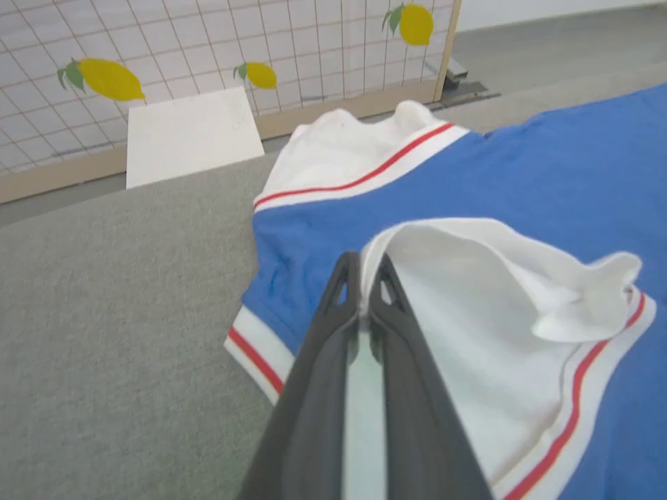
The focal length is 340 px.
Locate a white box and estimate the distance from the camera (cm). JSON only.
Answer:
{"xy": [192, 135], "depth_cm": 56.4}

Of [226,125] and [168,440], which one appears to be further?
[226,125]

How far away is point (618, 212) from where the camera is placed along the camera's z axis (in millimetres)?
188

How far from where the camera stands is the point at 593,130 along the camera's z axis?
22.7 centimetres

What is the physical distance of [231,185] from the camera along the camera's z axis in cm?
22.9

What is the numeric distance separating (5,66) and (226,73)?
0.315 metres

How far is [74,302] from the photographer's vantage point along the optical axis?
0.185 m

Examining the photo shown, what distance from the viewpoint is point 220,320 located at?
0.173 meters

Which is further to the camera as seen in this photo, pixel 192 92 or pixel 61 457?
pixel 192 92

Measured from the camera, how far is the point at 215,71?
592mm

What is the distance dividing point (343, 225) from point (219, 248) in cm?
7.1

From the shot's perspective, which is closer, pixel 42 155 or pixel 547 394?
pixel 547 394

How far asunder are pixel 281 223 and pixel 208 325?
0.064 meters

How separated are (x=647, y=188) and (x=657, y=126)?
2.96 inches

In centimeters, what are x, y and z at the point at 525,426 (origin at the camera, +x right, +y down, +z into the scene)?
(7.6, 7.0, 13.2)

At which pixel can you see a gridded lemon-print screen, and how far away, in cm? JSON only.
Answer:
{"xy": [116, 62], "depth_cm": 53.4}

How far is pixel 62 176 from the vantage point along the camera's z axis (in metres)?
0.657

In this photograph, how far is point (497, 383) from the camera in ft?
0.449

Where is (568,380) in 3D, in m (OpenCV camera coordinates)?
(0.098, 0.055, 0.138)
